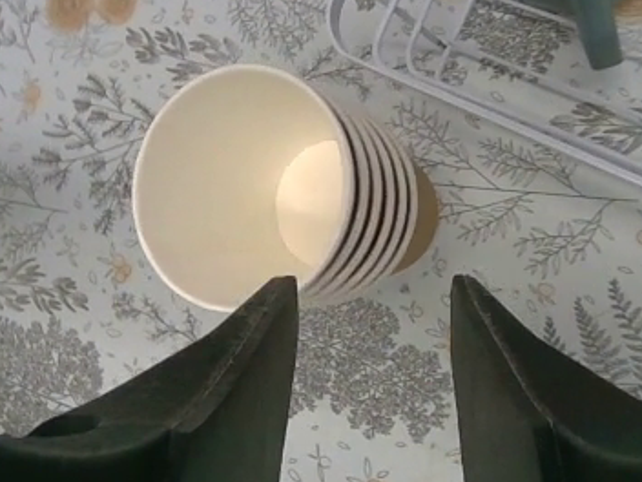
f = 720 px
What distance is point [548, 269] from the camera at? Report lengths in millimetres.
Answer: It's about 360 mm away.
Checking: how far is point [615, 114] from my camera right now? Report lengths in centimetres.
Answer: 34.7 cm.
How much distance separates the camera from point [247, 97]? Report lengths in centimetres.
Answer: It's about 26.6 cm away.
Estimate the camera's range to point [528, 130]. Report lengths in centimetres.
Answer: It's about 36.2 cm away.
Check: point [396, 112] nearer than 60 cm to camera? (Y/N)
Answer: Y
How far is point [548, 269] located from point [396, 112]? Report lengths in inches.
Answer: Straight line: 4.7 in.
